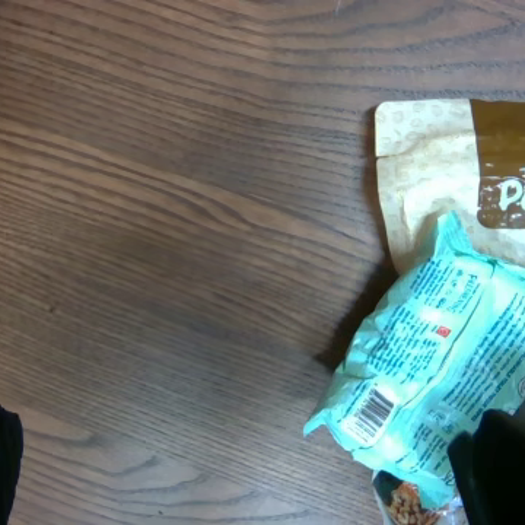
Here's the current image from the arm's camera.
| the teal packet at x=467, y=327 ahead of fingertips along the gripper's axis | 10 centimeters |
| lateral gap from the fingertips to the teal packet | right: 10 centimeters |
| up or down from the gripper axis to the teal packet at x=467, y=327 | down |
